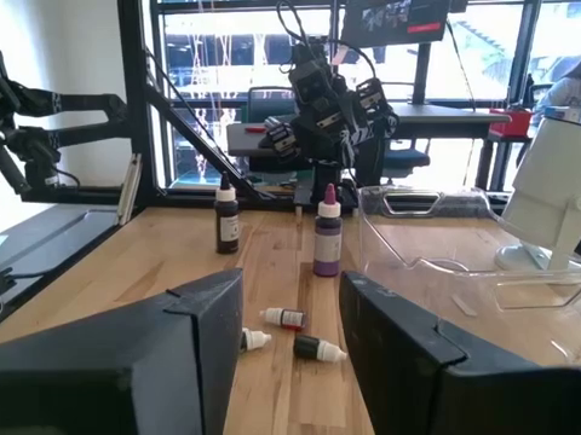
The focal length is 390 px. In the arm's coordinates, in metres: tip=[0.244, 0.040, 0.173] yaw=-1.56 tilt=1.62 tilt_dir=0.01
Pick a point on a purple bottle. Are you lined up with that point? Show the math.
Purple bottle: pixel (328, 219)
Going straight down, the gripper lands: below the image
Offset right in the image: about 0.075 m
Offset up in the image: about 0.375 m
Image right, in the arm's axes = (cos(yaw), sin(yaw)) = (cos(-1.56), sin(-1.56)) = (0.011, -1.000)
Image up, in the arm's axes = (-sin(yaw), cos(yaw)) = (1.000, 0.011)
Move = offset right * image right + offset up * image up = 0.075 * (0.011, -1.000) + 0.375 * (1.000, 0.011) = (0.376, -0.071) m
Target = tip + move = (0.244, 0.040) + (0.376, -0.071) = (0.620, -0.031) m
Length of the move = sqrt(0.376^2 + (-0.071)^2) = 0.383 m
Lined up (within 0.02 m)? 0.383 >= 0.02, so no
